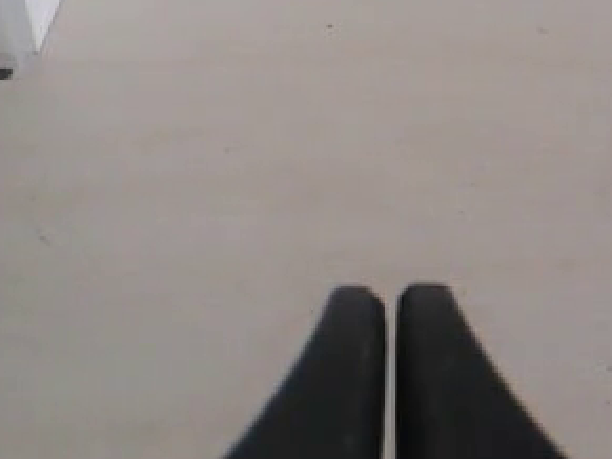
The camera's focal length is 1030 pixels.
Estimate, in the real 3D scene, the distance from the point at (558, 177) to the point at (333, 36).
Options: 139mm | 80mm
139mm
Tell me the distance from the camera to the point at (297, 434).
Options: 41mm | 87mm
87mm
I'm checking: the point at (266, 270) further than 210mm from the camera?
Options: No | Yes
Yes
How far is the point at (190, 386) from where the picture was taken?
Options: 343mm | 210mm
343mm
